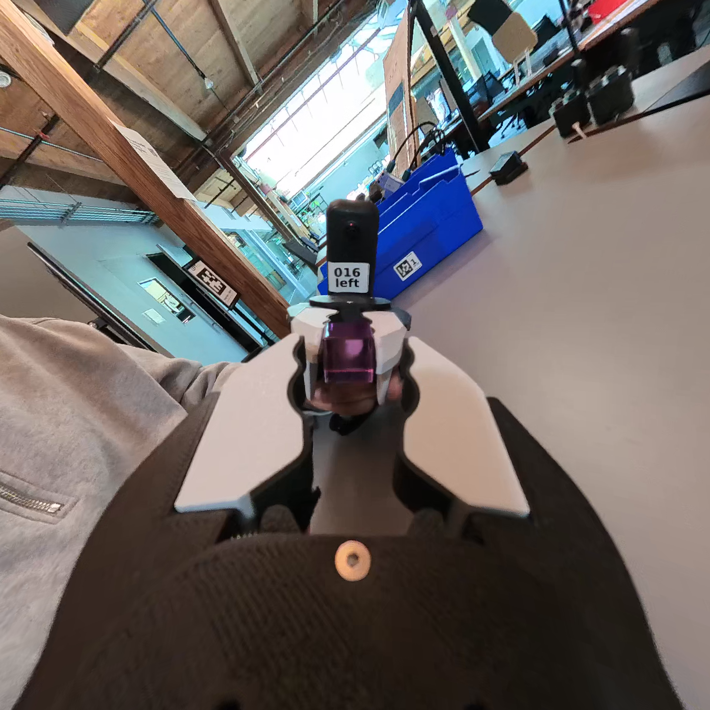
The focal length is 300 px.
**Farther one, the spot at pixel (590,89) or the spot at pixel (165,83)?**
the spot at pixel (165,83)

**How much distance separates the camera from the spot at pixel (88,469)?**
0.259m

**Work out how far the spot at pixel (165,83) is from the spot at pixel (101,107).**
3.395m

